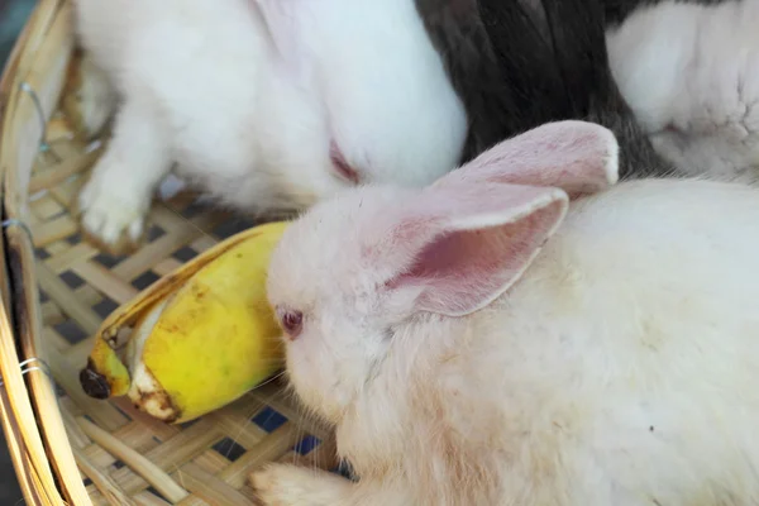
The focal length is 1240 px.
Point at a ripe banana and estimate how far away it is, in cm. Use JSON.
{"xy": [194, 333], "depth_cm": 40.3}
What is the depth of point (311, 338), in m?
0.38
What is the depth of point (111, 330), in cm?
41.3
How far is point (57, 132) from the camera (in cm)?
52.9
